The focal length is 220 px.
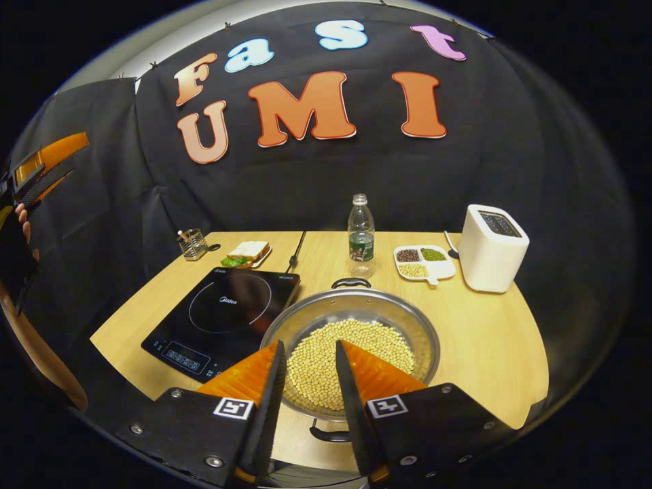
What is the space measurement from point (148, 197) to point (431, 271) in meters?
1.166

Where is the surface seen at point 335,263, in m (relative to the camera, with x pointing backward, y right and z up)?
(-0.618, 0.027, -0.062)

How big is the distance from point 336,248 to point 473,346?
0.512 m

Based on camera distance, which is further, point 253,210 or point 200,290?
point 253,210

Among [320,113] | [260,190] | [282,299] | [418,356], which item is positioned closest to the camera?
[418,356]

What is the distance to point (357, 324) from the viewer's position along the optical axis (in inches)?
14.20

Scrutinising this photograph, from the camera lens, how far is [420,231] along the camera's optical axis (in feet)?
2.543

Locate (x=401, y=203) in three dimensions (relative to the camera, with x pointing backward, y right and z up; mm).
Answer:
(-736, 273, 166)

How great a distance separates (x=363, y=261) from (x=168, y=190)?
876mm

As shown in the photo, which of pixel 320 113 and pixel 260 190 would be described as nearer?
pixel 320 113

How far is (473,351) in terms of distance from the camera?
281mm

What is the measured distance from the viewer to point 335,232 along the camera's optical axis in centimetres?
81.3

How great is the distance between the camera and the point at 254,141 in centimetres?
65.0

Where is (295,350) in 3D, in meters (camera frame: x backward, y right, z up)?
(-0.321, -0.047, -0.199)

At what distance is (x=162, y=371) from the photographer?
0.260 metres

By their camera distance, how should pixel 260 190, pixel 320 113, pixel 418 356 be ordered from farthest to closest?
1. pixel 260 190
2. pixel 320 113
3. pixel 418 356

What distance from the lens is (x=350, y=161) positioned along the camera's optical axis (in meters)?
0.682

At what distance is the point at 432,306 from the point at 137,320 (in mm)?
731

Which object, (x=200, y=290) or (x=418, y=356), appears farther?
(x=200, y=290)

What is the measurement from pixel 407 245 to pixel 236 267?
525 mm

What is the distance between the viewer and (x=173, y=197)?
2.522ft

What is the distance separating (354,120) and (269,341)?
71.8 centimetres

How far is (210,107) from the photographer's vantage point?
0.553 metres
